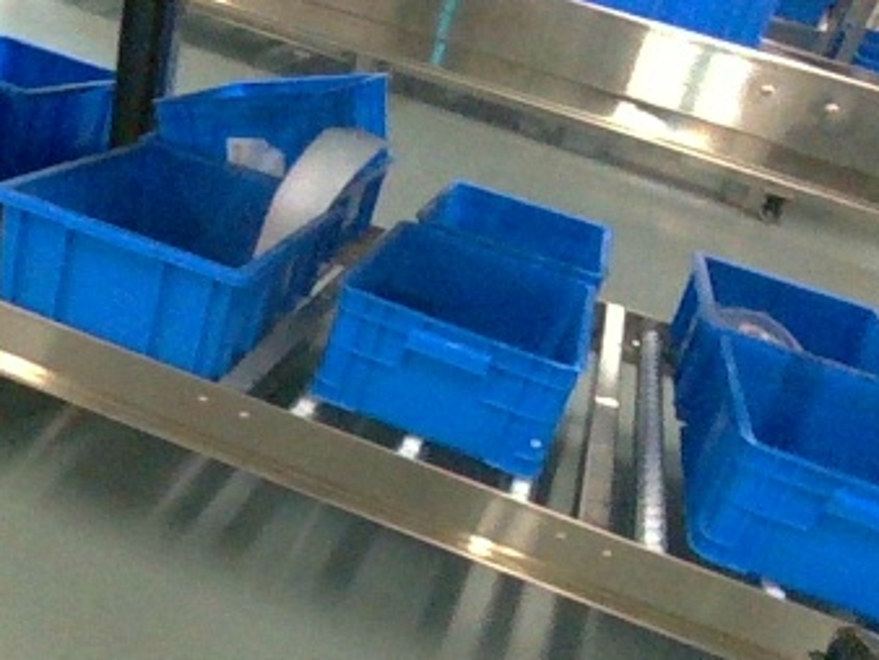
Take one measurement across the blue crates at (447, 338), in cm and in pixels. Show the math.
Real size: about 30.2 cm
Edges: (342, 295), (573, 389)
Size in pixels = sqrt((573 - 342)^2 + (389 - 295)^2) = 249 px
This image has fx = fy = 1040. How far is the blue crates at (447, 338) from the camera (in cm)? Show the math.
Distance = focal length * real size / size in pixels = 1040 * 30.2 / 249 = 126.1 cm
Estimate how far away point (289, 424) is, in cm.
126.9
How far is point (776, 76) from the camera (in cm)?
90.9
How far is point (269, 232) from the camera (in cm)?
162.3
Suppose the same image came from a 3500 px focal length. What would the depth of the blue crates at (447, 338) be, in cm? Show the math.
Distance = focal length * real size / size in pixels = 3500 * 30.2 / 249 = 424.5 cm
